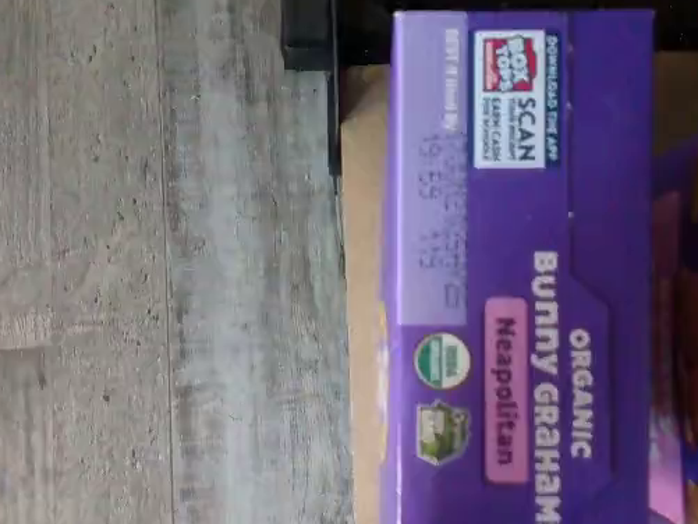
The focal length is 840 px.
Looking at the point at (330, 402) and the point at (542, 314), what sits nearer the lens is the point at (542, 314).
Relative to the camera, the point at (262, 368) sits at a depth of 41.8cm.
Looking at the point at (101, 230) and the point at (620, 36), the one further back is the point at (101, 230).
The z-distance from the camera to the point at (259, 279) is 42.3cm.
